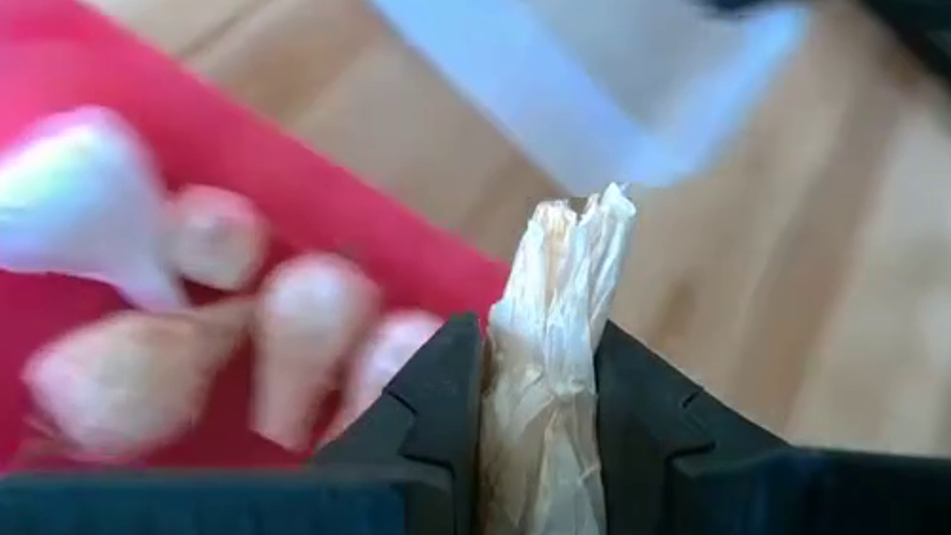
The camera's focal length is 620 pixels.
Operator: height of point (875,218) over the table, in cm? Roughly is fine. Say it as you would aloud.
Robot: zero centimetres
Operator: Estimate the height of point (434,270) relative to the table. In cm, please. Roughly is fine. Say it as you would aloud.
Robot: five centimetres
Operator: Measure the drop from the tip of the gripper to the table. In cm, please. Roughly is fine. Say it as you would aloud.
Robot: thirteen centimetres
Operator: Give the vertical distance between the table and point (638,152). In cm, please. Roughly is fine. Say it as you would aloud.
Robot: six centimetres
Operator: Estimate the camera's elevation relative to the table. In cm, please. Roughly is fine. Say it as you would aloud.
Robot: twenty-three centimetres
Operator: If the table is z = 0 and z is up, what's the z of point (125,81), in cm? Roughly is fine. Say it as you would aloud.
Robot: five centimetres
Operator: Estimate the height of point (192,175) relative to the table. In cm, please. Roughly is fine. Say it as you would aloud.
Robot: three centimetres
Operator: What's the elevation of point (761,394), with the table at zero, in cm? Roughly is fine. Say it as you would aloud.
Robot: zero centimetres
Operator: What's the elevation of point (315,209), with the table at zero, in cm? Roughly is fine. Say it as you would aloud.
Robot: five centimetres
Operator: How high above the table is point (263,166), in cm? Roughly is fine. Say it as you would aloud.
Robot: five centimetres
